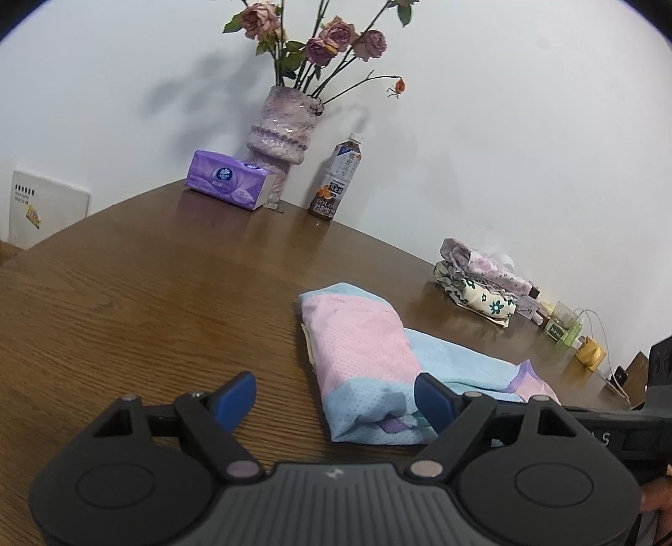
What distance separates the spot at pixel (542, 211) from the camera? 78cm
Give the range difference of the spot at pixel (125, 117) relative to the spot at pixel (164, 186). 13cm
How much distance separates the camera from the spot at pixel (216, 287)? 25cm
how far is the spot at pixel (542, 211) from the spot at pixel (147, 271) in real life 100cm
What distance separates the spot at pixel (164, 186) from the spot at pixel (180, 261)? 27cm
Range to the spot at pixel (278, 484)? 5cm
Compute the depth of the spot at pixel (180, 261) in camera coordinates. 26cm
